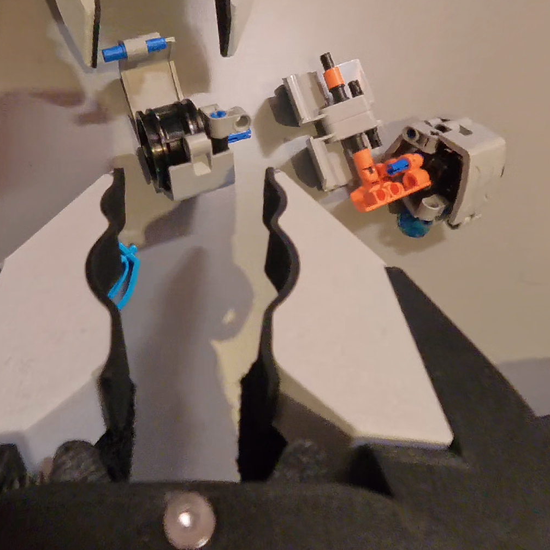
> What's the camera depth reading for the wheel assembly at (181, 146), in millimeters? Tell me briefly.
Approximately 149 millimeters.
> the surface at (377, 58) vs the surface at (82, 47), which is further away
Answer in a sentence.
The surface at (377, 58) is farther.
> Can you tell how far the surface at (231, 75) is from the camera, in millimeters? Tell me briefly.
Roughly 193 millimeters.
